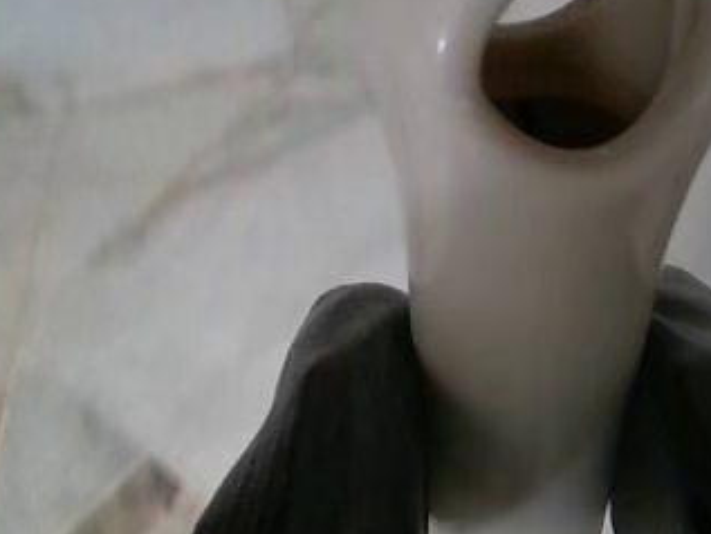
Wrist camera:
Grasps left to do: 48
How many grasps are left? There are 48 grasps left to do.
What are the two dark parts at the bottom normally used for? Gripping and holding objects
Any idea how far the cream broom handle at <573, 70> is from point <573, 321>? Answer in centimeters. 2.0
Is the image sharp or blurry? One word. Blurry
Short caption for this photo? Pale, glossy handle above marbled surface
